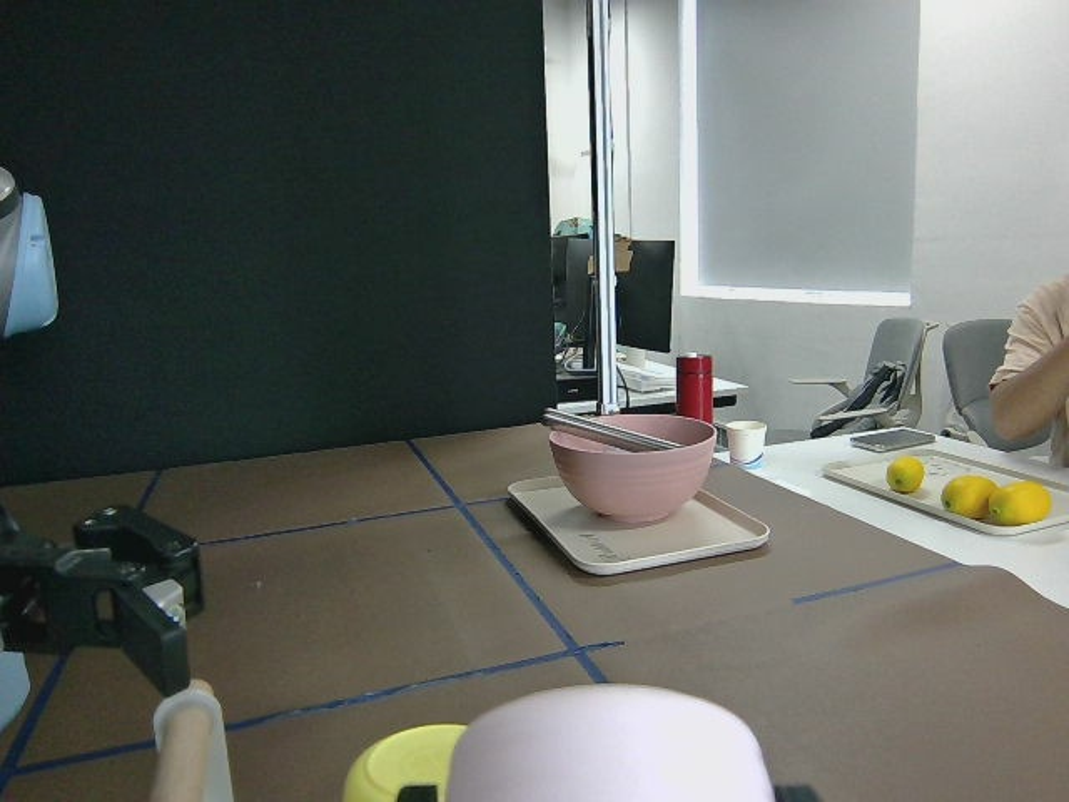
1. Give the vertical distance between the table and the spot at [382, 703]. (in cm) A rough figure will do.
~0 cm
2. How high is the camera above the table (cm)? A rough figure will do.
~32 cm
